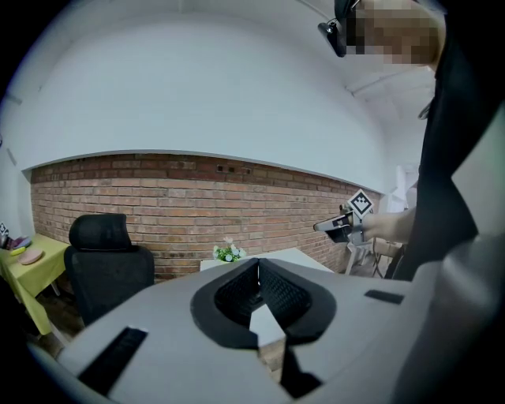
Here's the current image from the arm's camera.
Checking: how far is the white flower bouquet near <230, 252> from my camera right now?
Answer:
62.4 centimetres
